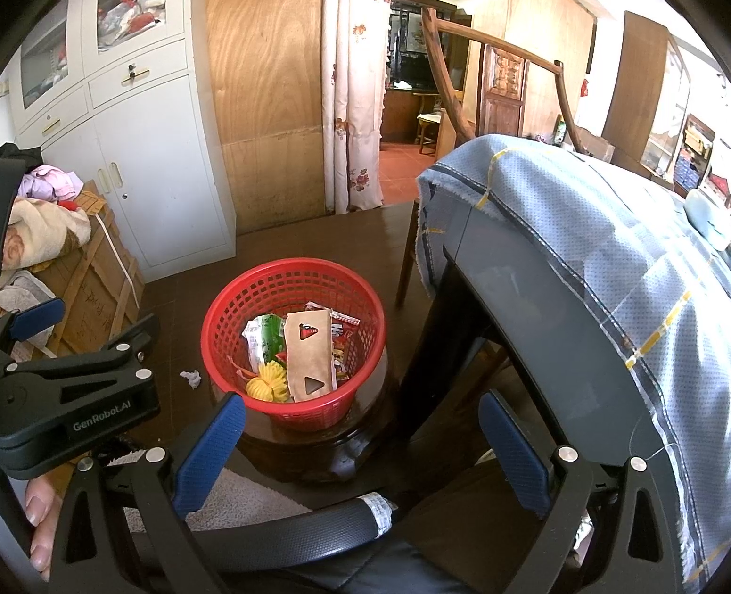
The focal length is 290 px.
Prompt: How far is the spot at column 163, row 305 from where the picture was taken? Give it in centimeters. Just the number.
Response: 100.9

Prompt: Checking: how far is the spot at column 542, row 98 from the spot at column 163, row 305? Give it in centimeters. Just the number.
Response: 268.9

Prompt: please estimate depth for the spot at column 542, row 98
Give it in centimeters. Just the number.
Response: 148.2

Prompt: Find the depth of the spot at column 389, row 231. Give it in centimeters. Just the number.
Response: 144.2

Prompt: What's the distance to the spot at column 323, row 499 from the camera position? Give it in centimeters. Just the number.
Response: 61.1

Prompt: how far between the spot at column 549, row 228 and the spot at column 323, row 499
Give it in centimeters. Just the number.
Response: 76.4

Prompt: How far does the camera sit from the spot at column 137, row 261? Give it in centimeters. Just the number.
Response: 100.1

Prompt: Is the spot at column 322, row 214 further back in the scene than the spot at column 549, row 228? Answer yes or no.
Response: Yes

